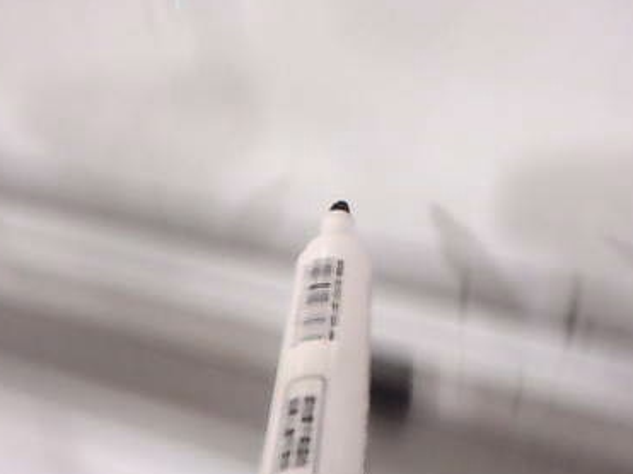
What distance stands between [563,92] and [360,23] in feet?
0.197

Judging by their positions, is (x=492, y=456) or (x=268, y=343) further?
(x=268, y=343)

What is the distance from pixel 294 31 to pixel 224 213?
3.27 inches

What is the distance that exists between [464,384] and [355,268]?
0.461 feet

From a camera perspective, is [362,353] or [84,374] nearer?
[362,353]

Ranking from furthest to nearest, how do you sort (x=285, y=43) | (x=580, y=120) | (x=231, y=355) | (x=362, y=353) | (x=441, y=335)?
(x=231, y=355) > (x=441, y=335) > (x=285, y=43) > (x=580, y=120) > (x=362, y=353)

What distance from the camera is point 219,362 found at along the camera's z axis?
30.2 cm

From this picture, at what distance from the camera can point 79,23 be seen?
26.9 centimetres

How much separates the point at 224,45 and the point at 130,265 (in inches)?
4.50

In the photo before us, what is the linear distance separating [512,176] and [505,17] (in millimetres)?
48

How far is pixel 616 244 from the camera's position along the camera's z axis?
227 millimetres

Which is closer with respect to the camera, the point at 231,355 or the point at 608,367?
the point at 608,367

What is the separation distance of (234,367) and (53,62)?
0.418 feet

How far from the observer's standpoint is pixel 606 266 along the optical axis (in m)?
0.234

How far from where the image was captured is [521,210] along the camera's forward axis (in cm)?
23.5

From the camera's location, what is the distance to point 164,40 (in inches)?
10.11

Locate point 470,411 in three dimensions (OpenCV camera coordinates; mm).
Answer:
(54, 61, 267)

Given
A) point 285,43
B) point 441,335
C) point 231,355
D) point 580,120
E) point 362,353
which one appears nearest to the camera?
point 362,353

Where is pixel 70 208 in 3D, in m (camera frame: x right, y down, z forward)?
(-0.100, -0.011, 0.328)

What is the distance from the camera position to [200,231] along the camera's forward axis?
303 mm

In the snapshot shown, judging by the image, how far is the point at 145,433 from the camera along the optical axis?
271 millimetres

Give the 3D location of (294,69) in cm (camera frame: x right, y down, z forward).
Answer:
(-0.7, -5.1, 24.2)

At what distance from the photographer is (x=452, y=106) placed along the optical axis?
0.225 m
